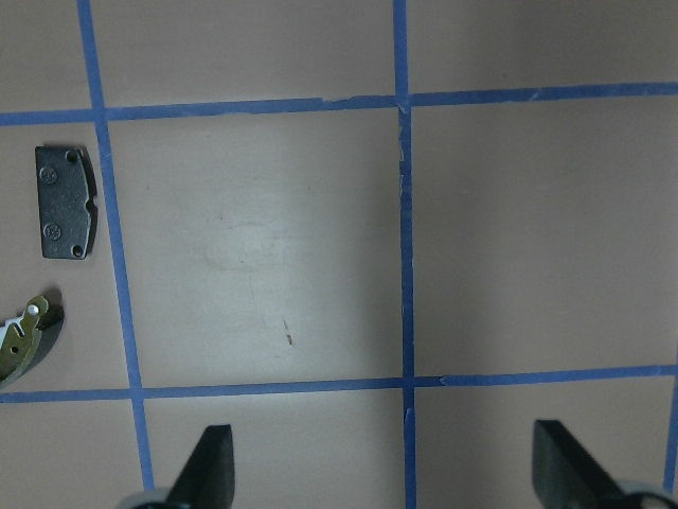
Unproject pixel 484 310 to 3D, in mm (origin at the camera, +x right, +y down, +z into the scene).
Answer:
(123, 46, 422)

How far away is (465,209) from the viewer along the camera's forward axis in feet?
1.323

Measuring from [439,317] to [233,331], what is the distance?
0.583 feet

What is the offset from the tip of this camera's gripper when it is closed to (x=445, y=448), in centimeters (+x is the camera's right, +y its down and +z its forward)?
(8.2, 11.8, 28.9)

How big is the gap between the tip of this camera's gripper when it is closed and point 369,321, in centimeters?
26.3

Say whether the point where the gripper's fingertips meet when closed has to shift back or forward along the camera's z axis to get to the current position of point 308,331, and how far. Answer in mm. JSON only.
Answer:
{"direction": "forward", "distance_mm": 265}

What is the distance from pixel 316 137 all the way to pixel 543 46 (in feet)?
0.618

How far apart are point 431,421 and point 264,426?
151 mm

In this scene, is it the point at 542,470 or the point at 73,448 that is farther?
the point at 73,448

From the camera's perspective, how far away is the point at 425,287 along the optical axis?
1.369 ft

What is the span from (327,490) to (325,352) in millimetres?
137

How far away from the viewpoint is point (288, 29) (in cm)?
37.4

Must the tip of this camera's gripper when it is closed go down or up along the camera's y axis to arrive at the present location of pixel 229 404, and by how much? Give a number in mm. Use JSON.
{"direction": "down", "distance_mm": 75}

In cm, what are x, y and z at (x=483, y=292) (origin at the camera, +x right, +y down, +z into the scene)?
(12.1, 3.0, 41.8)

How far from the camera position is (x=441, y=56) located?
0.378 meters

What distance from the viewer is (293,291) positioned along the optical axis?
417 mm

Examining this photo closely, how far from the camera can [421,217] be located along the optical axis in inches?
15.93

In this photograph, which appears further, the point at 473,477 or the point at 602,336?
the point at 473,477

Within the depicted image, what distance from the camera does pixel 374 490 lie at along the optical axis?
0.459m

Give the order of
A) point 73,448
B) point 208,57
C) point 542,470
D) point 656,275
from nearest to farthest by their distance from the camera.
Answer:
point 542,470 → point 208,57 → point 656,275 → point 73,448

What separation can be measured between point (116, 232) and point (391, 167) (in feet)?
0.763

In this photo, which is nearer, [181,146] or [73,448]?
[181,146]

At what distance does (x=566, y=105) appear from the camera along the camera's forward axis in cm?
38.6

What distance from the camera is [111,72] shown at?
1.244 ft

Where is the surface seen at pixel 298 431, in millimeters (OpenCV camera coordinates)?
(-39, 158, 445)

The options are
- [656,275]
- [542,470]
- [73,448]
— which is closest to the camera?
[542,470]

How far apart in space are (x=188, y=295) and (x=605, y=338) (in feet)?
1.189
